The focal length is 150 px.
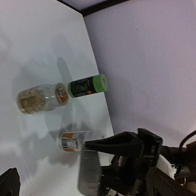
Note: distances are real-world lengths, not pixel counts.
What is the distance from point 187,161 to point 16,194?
0.23 meters

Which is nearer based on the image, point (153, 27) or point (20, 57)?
point (20, 57)

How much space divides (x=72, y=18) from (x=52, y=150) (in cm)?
51.0

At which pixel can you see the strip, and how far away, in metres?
[89,170], 0.145 metres

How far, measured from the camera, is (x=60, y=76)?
1.373ft

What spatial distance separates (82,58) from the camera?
576 mm

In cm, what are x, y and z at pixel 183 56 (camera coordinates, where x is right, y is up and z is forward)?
(39.8, 18.6, 62.4)

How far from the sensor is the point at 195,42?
23.17 inches

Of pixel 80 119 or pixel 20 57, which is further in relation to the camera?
pixel 80 119

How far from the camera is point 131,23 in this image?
67.1 centimetres

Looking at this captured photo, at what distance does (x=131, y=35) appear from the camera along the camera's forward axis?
2.243 ft

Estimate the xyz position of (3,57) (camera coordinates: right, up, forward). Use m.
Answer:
(-0.178, 0.079, 0.247)

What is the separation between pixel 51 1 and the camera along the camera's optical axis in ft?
1.44

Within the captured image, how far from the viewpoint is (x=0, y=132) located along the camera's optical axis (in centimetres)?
21.8

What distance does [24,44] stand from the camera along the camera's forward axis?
305 mm

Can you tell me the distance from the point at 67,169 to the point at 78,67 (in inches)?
13.38

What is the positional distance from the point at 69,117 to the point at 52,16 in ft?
1.05

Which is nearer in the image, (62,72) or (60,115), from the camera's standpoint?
(60,115)
